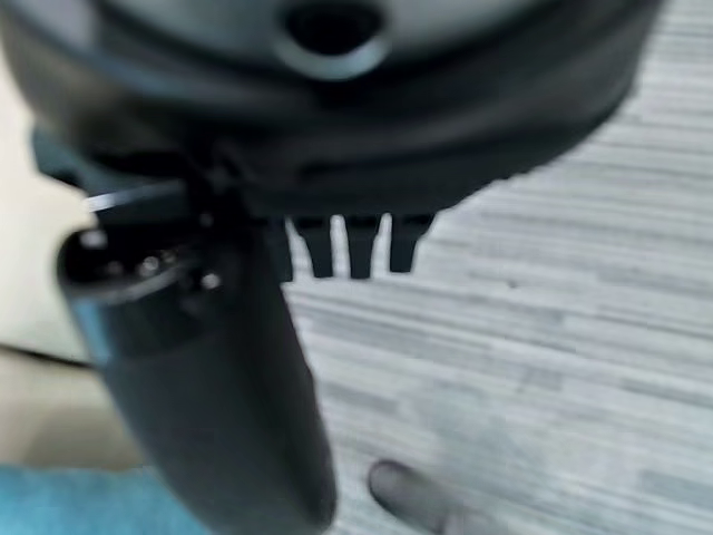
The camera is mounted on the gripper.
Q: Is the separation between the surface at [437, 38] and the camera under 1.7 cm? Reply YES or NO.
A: NO
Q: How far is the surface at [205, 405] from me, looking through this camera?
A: 6 cm
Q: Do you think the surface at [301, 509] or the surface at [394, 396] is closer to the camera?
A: The surface at [301, 509]
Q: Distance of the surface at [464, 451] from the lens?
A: 59 cm
